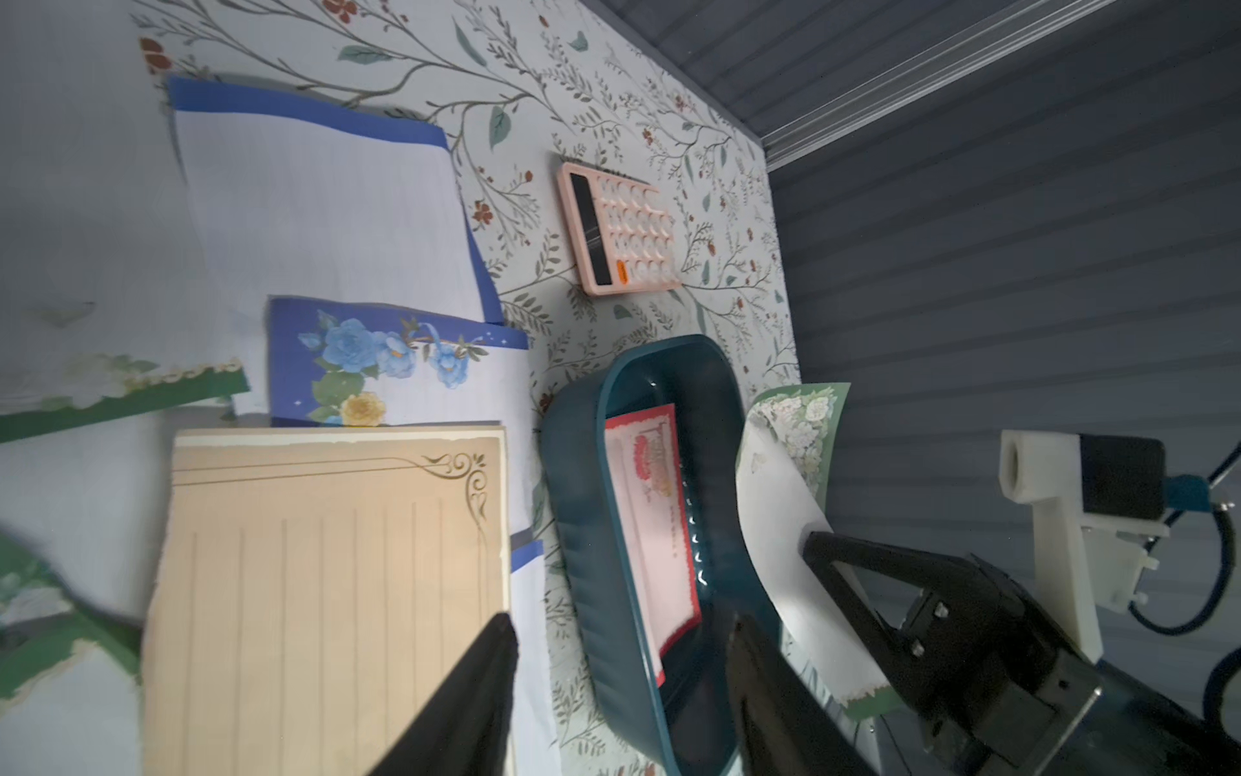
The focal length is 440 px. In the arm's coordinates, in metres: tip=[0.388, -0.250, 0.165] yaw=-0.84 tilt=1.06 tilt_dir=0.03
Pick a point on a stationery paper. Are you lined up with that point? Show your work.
Stationery paper: at (333, 580)
Going straight down, the gripper lands at: (370, 575)
Offset right in the picture ≈ -0.013 m
Offset up in the picture ≈ -0.001 m
Picture right, in the arm's axes = (cos(yaw), sin(yaw)) = (cos(-0.84), sin(-0.84)) = (0.667, -0.745)
Picture up, in the arm's axes = (-sin(yaw), cos(yaw)) = (0.745, 0.667)
Move = offset right · picture right + offset up · picture up = -0.013 · (0.667, -0.745) + (-0.001) · (0.745, 0.667) = (-0.009, 0.009) m
Goal = tip + move = (0.388, -0.250) + (-0.009, 0.009) = (0.379, -0.241) m
Length of the move = √((-0.009)² + 0.009²) = 0.013 m
Lined up (within 0.02 m)? 0.013 < 0.02, so yes
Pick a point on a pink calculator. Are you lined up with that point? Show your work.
Pink calculator: at (618, 219)
Going straight down, the gripper lands at: (370, 575)
Offset right in the picture ≈ 0.140 m
Offset up in the picture ≈ 0.225 m
Picture right, in the arm's axes = (cos(yaw), sin(yaw)) = (cos(-0.84), sin(-0.84)) = (0.667, -0.745)
Picture up, in the arm's axes = (-sin(yaw), cos(yaw)) = (0.745, 0.667)
Move = offset right · picture right + offset up · picture up = 0.140 · (0.667, -0.745) + 0.225 · (0.745, 0.667) = (0.261, 0.046) m
Goal = tip + move = (0.388, -0.250) + (0.261, 0.046) = (0.649, -0.204) m
Length of the move = √(0.261² + 0.046²) = 0.265 m
Lined up (within 0.02 m)? 0.265 ≥ 0.02, so no
